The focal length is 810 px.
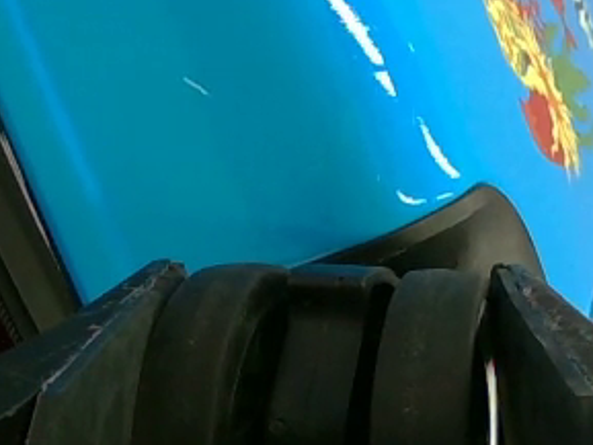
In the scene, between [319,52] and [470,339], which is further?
[319,52]

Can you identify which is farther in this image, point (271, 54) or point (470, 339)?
point (271, 54)

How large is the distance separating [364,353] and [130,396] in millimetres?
34

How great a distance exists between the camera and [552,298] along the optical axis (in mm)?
118

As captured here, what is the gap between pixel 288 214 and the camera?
7.02 inches

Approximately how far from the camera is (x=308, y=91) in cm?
17.6

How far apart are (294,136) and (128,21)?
46 mm

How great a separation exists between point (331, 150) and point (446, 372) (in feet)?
0.243

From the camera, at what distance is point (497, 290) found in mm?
130

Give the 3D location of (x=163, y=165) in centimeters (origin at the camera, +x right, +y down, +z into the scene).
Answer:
(-3.0, -1.3, 18.5)

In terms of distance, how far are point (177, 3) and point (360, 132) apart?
5.0cm

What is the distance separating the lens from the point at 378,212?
0.176 meters

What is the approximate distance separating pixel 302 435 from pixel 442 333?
0.97 inches

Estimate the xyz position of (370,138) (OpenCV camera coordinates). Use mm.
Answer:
(16, -19, 175)

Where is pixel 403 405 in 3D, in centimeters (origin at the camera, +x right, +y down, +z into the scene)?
(1.5, 2.5, 11.1)

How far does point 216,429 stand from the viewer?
0.363 feet

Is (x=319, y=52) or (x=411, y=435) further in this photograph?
(x=319, y=52)

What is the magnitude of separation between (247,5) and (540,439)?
0.378 feet

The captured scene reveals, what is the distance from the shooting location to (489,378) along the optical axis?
127 millimetres

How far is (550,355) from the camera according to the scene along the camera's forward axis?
9.5cm

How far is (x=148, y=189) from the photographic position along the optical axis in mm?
186
